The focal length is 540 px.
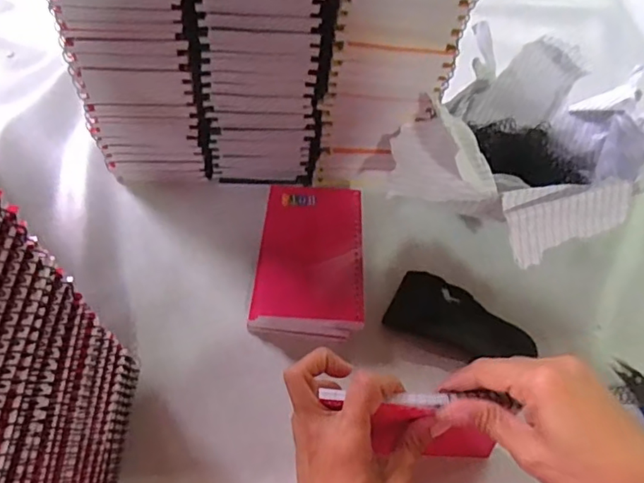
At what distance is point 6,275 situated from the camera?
0.227 meters

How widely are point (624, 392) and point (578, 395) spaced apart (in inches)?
6.82

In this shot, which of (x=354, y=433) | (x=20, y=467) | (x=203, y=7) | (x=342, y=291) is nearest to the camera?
(x=20, y=467)

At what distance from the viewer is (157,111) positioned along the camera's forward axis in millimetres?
442

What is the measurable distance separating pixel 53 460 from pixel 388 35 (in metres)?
0.338

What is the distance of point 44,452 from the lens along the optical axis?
0.262 meters

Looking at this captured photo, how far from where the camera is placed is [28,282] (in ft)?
0.800

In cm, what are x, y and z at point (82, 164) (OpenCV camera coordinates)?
(-23.0, -7.3, 51.9)

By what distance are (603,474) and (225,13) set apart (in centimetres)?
36.3

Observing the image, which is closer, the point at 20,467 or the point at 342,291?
the point at 20,467

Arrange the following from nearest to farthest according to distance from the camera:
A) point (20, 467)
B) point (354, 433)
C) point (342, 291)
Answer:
point (20, 467)
point (354, 433)
point (342, 291)

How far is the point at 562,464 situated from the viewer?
0.278 meters

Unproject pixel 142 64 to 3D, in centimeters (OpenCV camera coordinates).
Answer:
(-13.4, -13.2, 40.7)

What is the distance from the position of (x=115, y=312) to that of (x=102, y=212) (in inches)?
4.41

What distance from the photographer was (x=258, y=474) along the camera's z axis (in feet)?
1.221

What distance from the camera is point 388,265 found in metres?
0.477

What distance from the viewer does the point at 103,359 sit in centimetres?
33.9

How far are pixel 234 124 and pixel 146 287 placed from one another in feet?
0.508

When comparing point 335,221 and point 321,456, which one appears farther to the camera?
point 335,221

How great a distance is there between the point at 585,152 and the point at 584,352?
205 millimetres

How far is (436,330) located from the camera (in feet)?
1.446

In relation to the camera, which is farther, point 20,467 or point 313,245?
point 313,245

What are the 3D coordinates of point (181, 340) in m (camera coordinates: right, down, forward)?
(-0.113, 0.079, 0.426)
